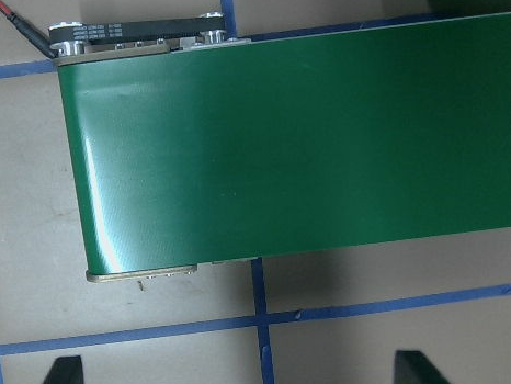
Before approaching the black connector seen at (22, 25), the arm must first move 15 centimetres to the left and 15 centimetres up.
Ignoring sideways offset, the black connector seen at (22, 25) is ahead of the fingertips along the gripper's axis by 26 centimetres.
